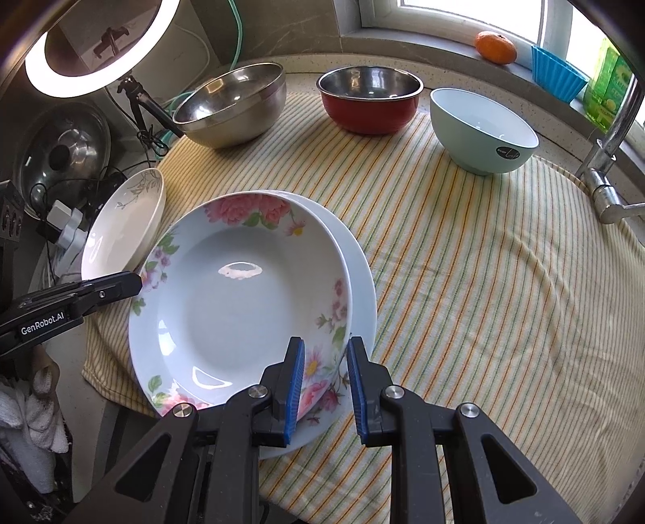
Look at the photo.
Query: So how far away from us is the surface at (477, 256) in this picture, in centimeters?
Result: 16.6 centimeters
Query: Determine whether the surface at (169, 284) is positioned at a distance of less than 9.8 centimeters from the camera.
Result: no
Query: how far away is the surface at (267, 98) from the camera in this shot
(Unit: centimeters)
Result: 20.2 centimeters
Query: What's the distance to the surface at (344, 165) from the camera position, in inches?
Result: 8.6 inches
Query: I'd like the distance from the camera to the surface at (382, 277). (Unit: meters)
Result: 0.176 meters
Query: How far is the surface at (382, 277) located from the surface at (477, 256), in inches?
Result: 3.1 inches
